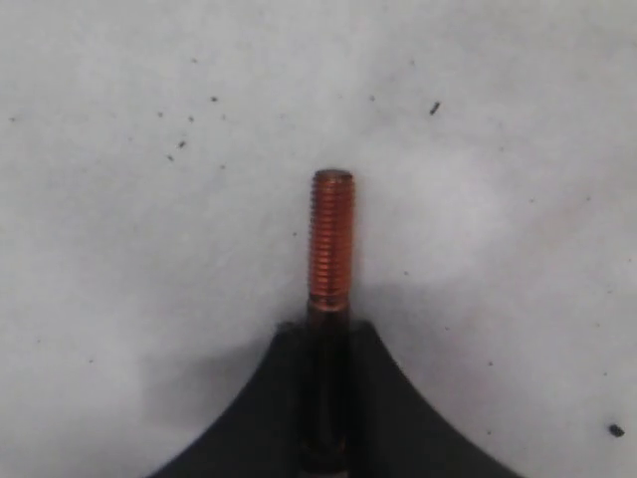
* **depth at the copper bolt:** 3.9 inches
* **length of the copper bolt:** 1.2 inches
